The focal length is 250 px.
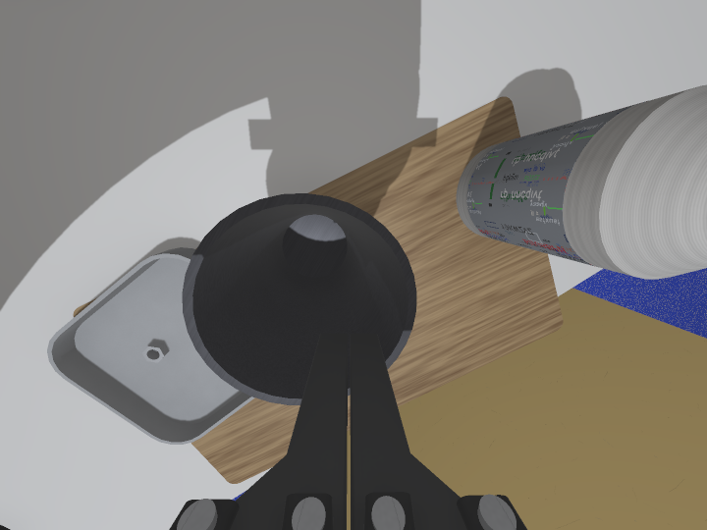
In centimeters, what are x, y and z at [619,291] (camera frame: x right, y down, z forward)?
(138.6, 13.6, 132.1)

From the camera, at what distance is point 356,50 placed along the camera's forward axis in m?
0.158

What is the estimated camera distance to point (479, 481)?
43.6 cm

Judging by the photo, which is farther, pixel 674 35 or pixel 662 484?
pixel 662 484

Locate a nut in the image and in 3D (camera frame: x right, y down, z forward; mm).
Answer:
(152, 354), at (-150, 67, 189)

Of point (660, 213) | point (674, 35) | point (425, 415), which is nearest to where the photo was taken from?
point (660, 213)

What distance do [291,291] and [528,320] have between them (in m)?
0.211

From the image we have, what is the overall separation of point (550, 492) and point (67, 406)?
23.46 inches

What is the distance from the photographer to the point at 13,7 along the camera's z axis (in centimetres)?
13.5

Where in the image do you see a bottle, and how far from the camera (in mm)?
(601, 188), 91 mm

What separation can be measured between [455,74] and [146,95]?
19.3 centimetres

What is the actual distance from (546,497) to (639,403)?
211 millimetres

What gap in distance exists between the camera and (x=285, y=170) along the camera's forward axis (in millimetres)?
172

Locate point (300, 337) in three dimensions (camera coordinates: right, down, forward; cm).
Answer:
(-2.6, 3.5, 12.4)

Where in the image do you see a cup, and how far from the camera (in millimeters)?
(294,291), 161 millimeters

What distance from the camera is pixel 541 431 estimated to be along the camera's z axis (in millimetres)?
444

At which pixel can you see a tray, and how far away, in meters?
(120, 363), 0.191 meters

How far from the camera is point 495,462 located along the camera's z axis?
0.445 m

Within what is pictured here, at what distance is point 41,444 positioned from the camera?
0.675 feet

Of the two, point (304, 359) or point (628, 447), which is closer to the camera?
point (304, 359)

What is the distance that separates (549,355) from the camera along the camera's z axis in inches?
21.35
